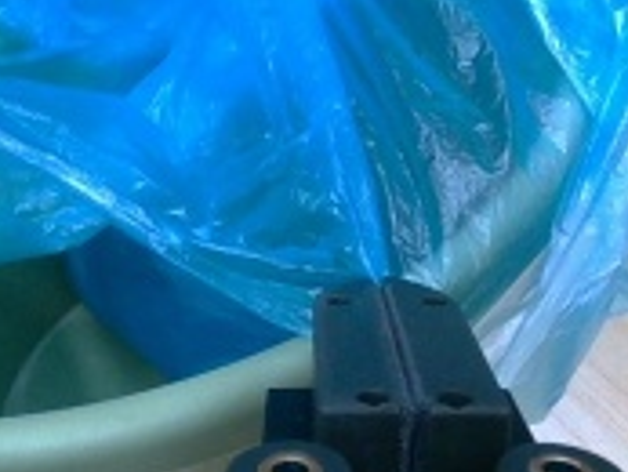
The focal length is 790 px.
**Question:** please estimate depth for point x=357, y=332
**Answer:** about 9.5 cm

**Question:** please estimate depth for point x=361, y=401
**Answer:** about 8.1 cm

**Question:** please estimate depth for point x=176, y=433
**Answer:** about 10.1 cm

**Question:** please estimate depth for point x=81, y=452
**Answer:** about 9.7 cm

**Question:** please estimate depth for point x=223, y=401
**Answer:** about 10.7 cm

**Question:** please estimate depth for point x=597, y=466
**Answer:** about 7.1 cm

